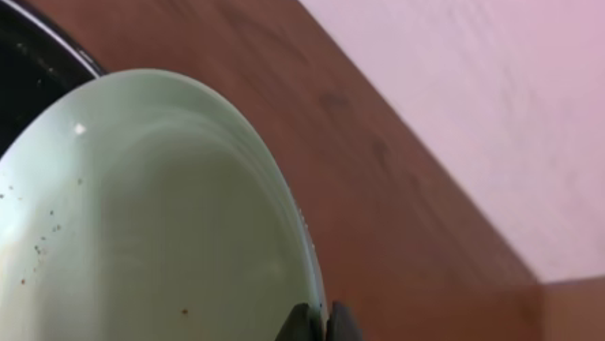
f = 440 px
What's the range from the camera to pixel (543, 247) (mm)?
Somewhere near 710 mm.
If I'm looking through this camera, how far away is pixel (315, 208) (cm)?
Approximately 42.7 cm.
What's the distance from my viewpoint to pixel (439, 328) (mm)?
Roughly 510 mm.
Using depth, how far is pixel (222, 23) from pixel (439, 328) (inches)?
Roughly 16.1 in.
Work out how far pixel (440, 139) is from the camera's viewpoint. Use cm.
60.7 cm from the camera.
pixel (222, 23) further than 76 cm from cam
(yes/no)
no
